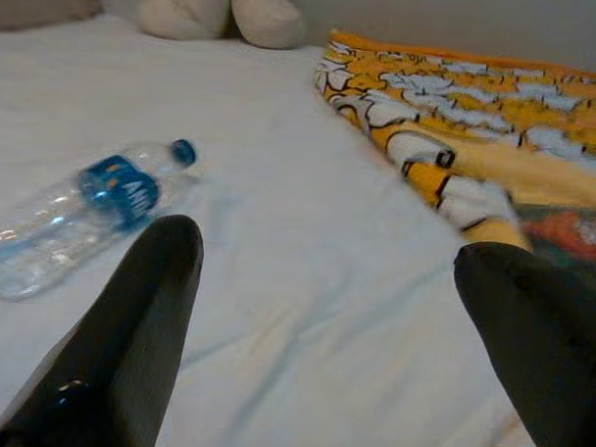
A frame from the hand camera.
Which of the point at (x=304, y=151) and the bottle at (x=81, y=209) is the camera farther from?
The point at (x=304, y=151).
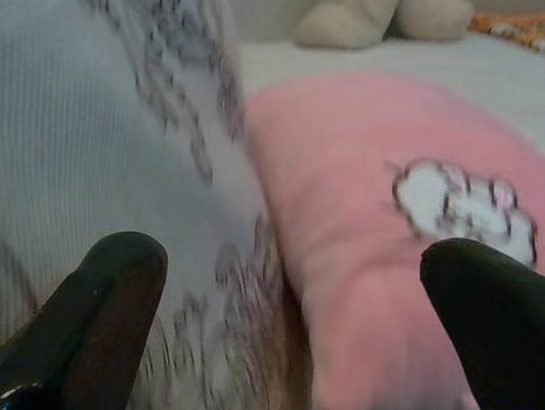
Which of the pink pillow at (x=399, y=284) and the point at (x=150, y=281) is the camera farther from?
The pink pillow at (x=399, y=284).
